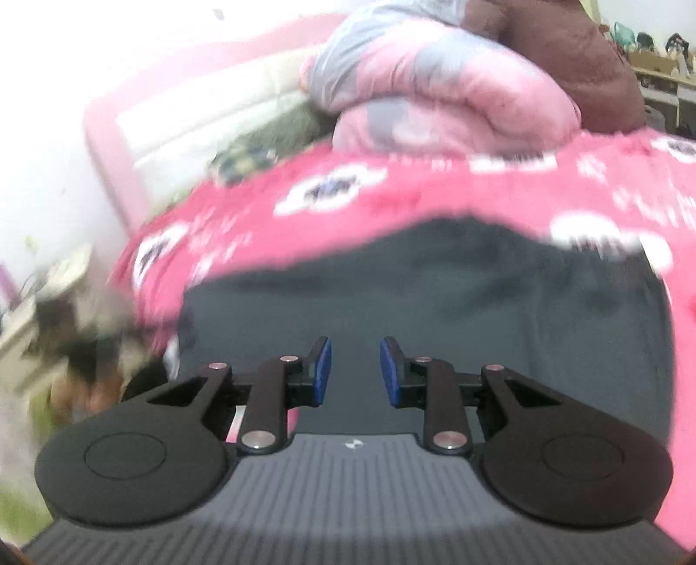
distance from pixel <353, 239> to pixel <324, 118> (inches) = 29
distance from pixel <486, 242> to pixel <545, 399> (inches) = 14
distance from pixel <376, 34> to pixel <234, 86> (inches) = 24
